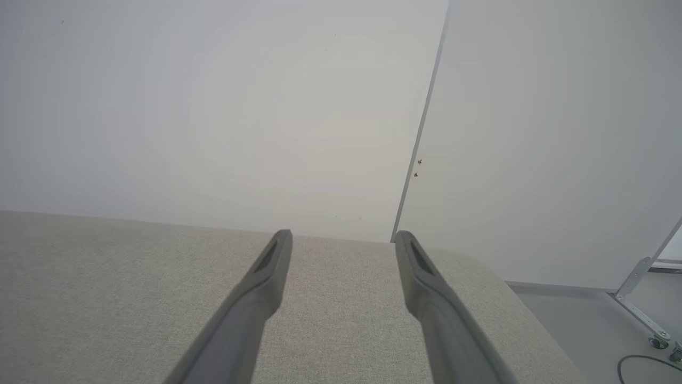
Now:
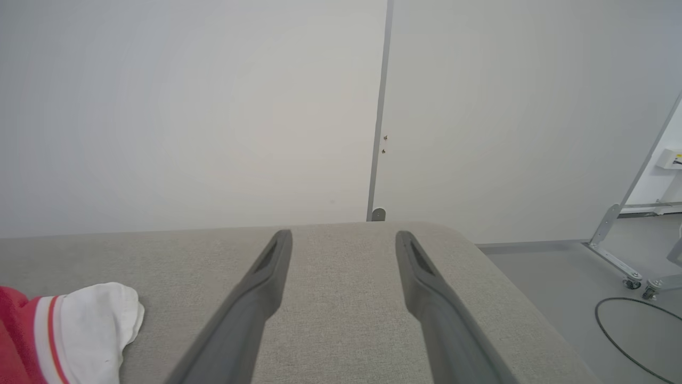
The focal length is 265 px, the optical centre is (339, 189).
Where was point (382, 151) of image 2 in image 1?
[415, 175]
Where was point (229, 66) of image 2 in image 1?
[280, 76]
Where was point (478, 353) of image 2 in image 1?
on the gripper
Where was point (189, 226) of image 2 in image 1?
[215, 225]
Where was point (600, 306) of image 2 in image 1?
[623, 362]
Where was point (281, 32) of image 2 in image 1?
[333, 49]
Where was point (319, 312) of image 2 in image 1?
[349, 331]
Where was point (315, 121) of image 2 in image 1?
[353, 137]
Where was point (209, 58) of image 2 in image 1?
[262, 67]
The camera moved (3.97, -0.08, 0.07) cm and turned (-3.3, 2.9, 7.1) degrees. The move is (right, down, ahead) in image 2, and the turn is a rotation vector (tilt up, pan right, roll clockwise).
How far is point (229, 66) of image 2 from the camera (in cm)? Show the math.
Match in image 1: (280, 76)
Lens distortion: small
Corrected for the turn = (280, 76) rotated by (3.3, -2.9, -7.1) degrees = (249, 65)
Disparity in x = 249 − 229 = 20 px
Pixels from centre = 249 − 339 = -90 px
Depth = (focal length × move right − pixels from centre × move ahead) / disparity = (265 × 3.97 − (-90) × 0.07) / 20 = (1052.05 − (-6.3)) / 20 = 1058.35 / 20 = 52.9 cm
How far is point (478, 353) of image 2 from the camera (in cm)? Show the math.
Match in image 1: it moves with the camera, so can't triangulate
Depth by eye ≈ 5.8 cm
